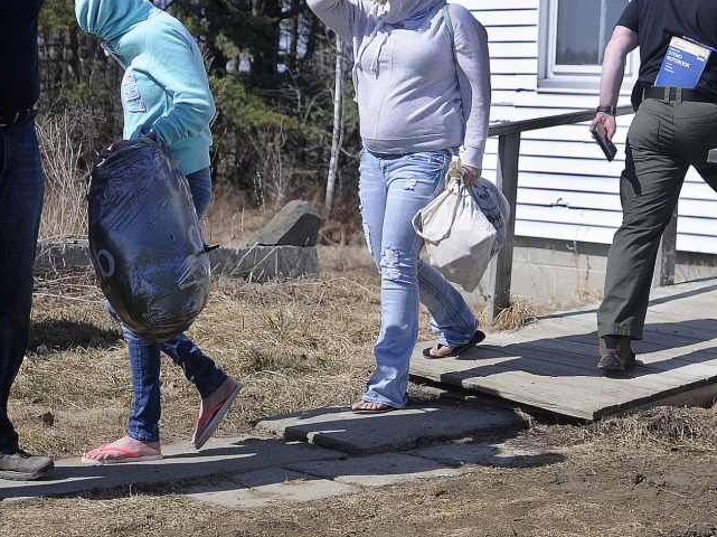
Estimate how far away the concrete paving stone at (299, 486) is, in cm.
353.5
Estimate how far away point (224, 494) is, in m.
3.41
